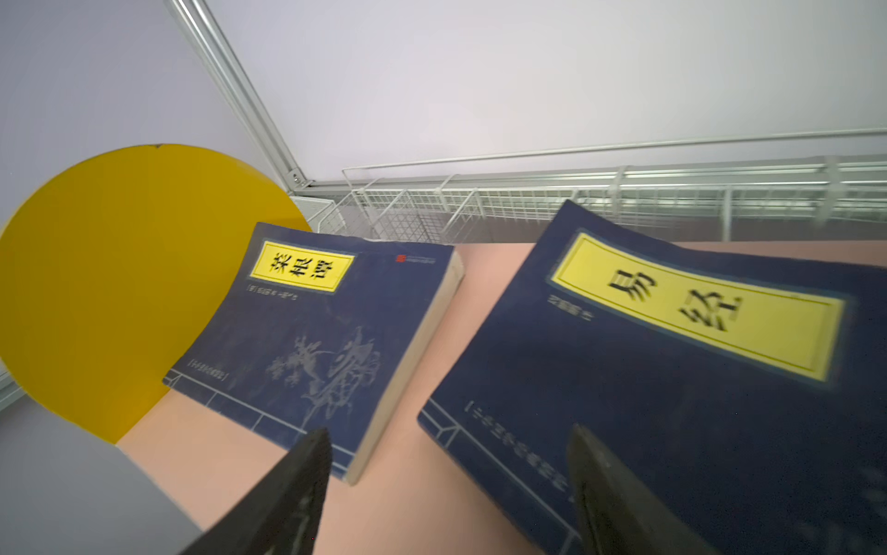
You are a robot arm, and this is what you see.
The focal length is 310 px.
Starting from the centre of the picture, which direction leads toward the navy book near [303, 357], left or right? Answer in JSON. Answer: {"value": "left"}
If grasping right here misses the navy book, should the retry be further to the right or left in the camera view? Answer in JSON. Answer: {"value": "left"}
